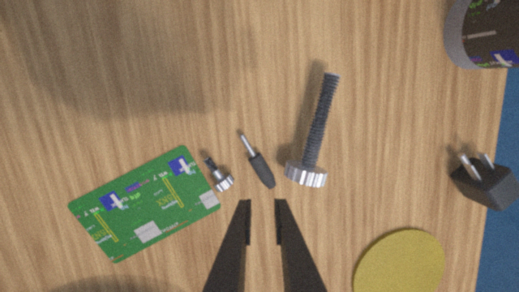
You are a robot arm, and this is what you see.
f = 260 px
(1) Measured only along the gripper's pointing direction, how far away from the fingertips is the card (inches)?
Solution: Close to 2.2 in.
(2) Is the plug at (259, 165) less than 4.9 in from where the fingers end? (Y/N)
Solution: Y
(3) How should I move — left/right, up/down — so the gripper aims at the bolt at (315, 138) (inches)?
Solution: Move 1.4 in right and 0.2 in up.
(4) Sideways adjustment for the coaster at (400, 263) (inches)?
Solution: 4.7 in right to line up with the coaster.
